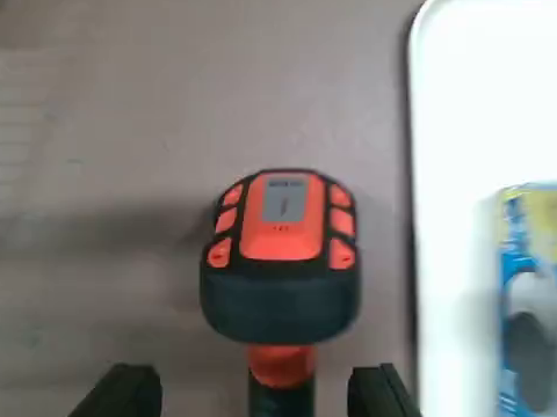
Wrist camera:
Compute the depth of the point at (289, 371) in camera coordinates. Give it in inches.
7.0

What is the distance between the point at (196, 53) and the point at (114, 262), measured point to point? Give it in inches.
4.9

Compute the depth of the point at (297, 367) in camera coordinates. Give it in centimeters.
17.9

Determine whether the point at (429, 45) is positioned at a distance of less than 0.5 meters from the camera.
yes

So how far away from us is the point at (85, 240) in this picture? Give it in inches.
10.2

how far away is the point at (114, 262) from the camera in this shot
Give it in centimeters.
25.8

